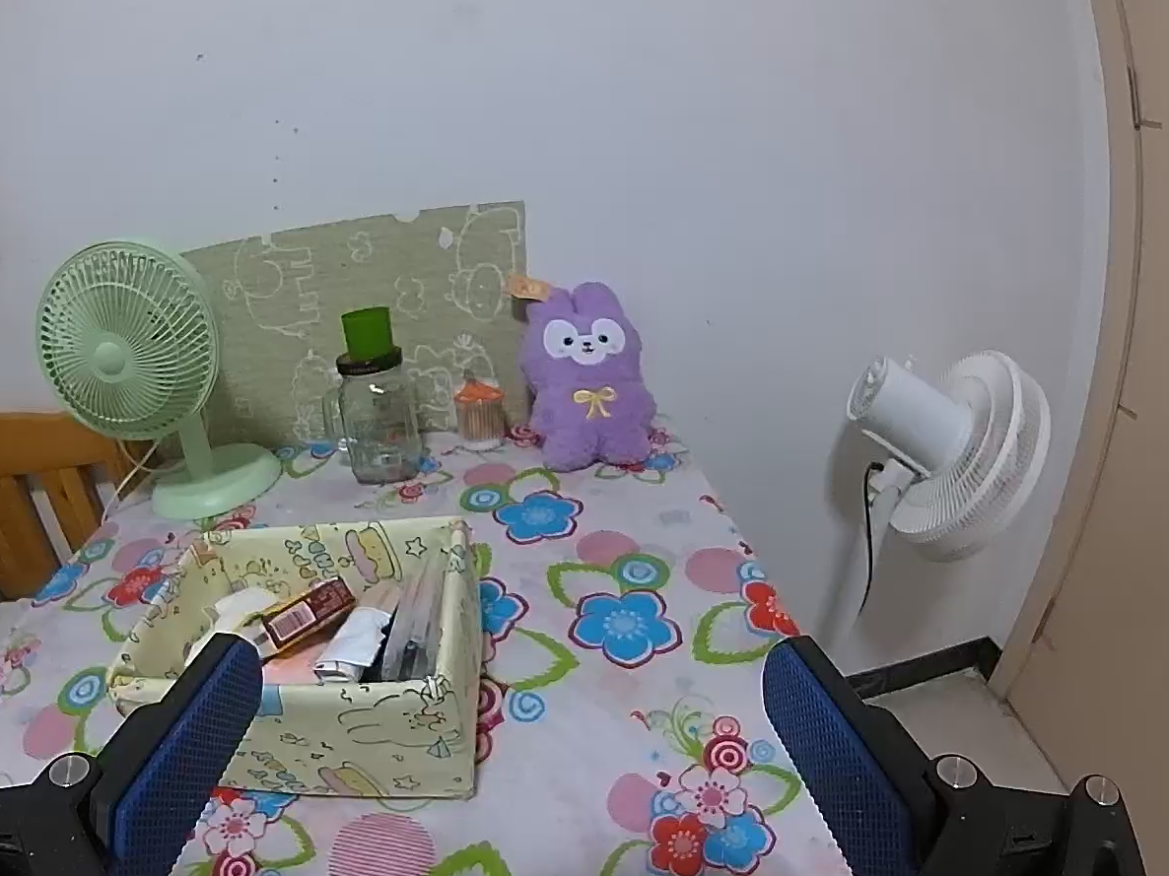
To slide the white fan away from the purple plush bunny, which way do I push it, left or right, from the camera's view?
Right

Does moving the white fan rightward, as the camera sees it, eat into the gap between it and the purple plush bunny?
No

